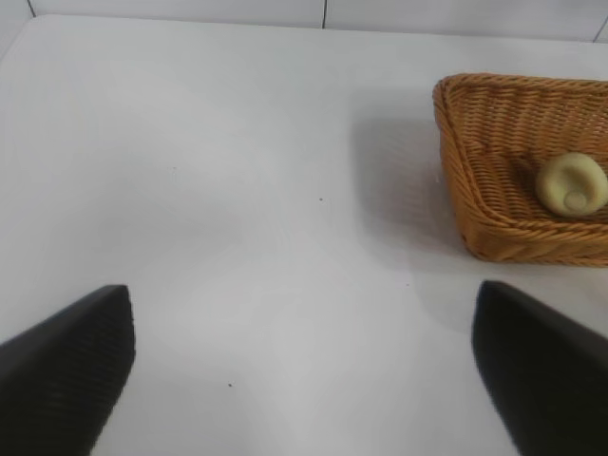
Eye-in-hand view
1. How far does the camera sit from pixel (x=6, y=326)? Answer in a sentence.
In this image, the depth of pixel (x=6, y=326) is roughly 37.3 cm.
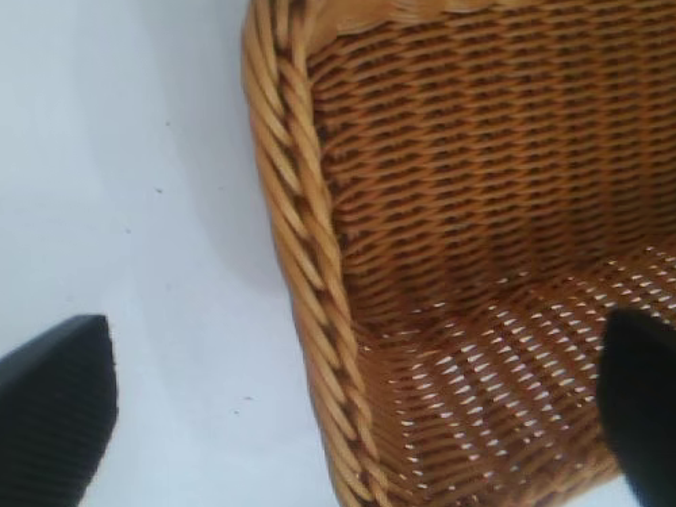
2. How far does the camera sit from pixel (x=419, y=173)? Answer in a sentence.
In this image, the depth of pixel (x=419, y=173) is roughly 27.2 cm.
